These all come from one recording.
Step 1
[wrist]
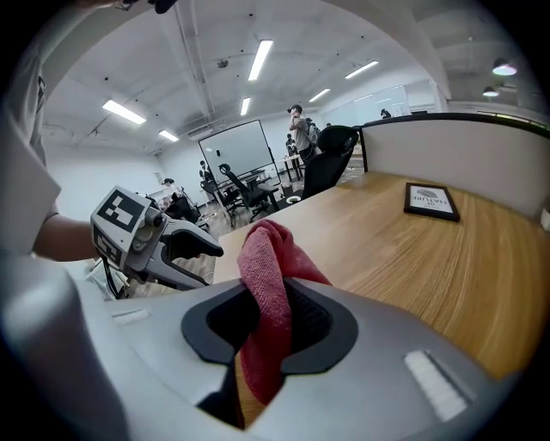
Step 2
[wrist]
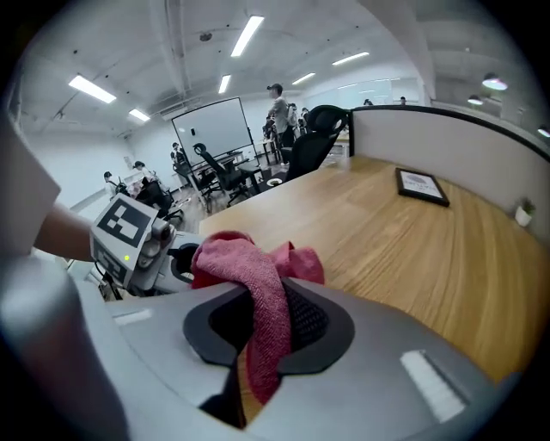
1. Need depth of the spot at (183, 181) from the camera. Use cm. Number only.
424.3
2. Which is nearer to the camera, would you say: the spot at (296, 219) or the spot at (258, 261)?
spot at (258, 261)
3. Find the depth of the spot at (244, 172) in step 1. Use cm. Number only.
238.7
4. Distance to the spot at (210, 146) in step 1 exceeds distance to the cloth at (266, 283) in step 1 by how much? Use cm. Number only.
198.7
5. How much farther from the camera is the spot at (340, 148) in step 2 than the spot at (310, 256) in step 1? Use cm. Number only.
343.8
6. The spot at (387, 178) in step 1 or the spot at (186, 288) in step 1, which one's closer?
spot at (186, 288) in step 1
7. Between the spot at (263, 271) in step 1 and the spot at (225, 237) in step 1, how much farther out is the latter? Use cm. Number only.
35.9
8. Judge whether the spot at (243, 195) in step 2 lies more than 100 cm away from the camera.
Yes
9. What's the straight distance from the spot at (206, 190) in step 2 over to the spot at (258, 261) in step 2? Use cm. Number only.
333.4
